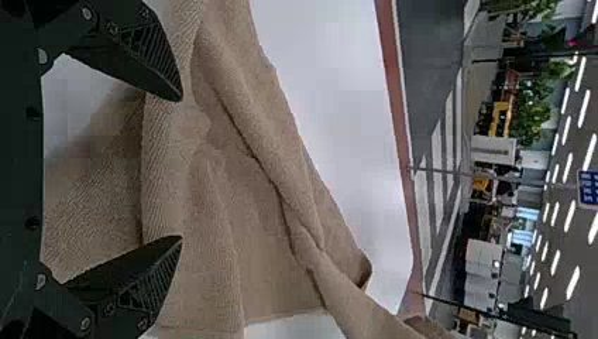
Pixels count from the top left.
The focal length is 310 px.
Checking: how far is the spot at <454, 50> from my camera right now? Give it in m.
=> I'd estimate 4.972 m.
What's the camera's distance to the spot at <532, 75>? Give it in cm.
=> The spot at <532, 75> sits about 962.1 cm away.
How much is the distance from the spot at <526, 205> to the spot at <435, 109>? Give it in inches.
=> 277.2 in
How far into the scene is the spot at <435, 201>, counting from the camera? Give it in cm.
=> It's about 494.9 cm away.
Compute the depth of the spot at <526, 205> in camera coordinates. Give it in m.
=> Its depth is about 8.991 m.
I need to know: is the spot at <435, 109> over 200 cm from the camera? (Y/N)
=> Y
